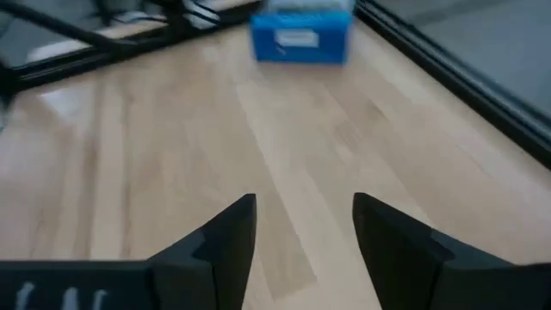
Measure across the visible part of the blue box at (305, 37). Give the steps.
Actual size: about 16.0 cm
Edge pixels: (252, 37), (348, 37)
Apparent size = 348 - 252 = 96 px
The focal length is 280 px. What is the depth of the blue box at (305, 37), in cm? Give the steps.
Depth = focal length * actual size / apparent size = 280 * 16.0 / 96 = 46.7 cm
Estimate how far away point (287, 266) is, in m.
0.282
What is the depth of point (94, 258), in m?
0.313
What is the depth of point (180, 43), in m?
0.595
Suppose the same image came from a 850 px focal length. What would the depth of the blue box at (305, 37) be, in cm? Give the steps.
Depth = focal length * actual size / apparent size = 850 * 16.0 / 96 = 141.7 cm
